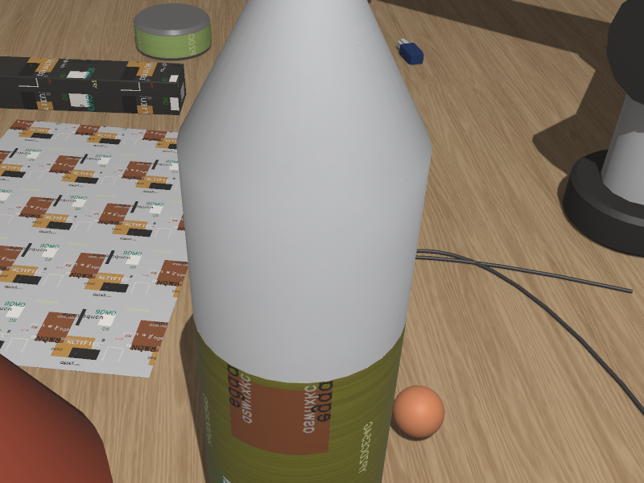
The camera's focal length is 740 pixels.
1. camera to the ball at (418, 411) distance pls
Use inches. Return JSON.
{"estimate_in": 17}
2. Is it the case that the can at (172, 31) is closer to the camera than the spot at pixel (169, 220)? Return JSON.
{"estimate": false}
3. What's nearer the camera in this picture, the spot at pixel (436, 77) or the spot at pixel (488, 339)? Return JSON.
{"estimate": "spot at pixel (488, 339)"}
